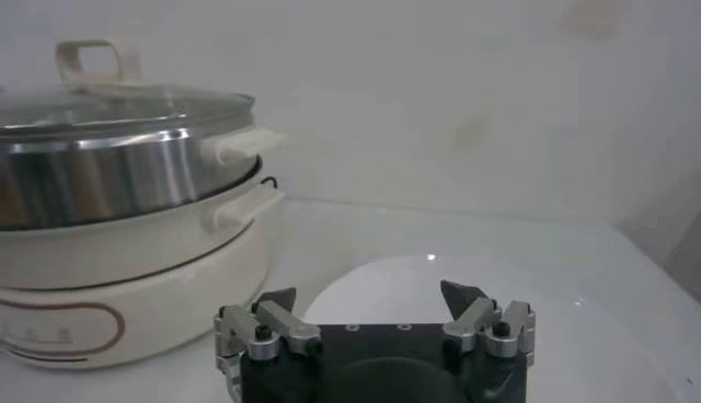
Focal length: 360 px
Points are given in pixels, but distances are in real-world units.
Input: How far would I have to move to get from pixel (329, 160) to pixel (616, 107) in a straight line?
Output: 18.3 in
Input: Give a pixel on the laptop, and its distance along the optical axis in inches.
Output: can't see any laptop
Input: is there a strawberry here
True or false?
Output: false
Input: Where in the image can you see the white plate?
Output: (564, 340)
